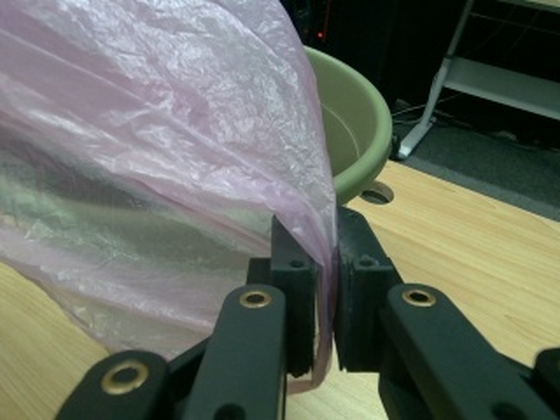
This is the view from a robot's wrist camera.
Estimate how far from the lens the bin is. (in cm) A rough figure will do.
24
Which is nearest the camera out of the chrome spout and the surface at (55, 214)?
chrome spout not found
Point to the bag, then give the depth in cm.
(114, 158), 10 cm
